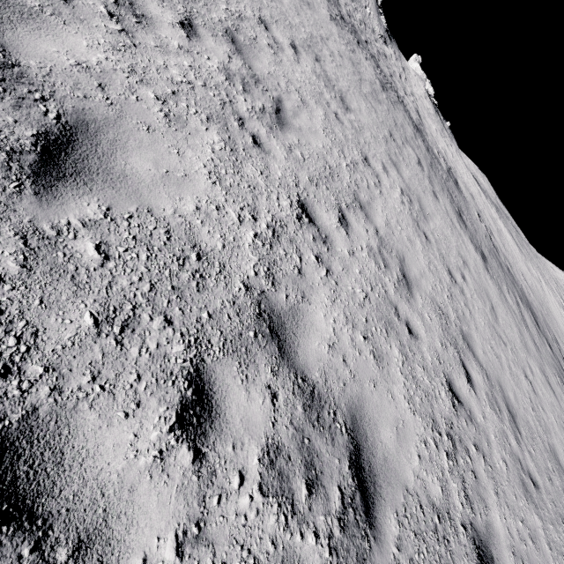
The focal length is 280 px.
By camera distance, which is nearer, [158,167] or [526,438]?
[158,167]

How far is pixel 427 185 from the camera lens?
10992mm

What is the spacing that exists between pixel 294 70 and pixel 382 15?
30.5m

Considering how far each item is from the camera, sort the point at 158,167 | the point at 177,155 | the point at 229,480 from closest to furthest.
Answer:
the point at 229,480 → the point at 158,167 → the point at 177,155

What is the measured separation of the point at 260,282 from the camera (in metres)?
3.21

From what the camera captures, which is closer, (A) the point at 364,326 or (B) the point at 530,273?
(A) the point at 364,326

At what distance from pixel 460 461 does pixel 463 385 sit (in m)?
1.62

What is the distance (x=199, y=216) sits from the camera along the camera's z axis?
308cm

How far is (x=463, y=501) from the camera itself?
380cm

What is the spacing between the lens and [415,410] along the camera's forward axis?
13.3ft

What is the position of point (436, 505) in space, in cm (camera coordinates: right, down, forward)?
(189, 272, 344)

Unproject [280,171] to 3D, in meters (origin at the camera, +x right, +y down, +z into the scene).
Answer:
(-0.02, -1.79, 4.55)

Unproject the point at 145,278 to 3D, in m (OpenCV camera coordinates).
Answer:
(-1.14, -0.03, 2.36)

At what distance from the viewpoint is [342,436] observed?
9.74 feet

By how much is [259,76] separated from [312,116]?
57.2 inches

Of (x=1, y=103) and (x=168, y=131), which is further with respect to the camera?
(x=168, y=131)

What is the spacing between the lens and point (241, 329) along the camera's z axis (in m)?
2.76

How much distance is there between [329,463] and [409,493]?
52.3 inches

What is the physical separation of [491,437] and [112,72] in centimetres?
806

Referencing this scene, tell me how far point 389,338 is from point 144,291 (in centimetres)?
362

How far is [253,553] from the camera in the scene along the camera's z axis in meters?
1.94

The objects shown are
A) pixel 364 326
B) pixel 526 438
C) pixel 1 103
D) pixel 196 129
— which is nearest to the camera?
pixel 1 103

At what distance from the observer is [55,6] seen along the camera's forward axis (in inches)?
121
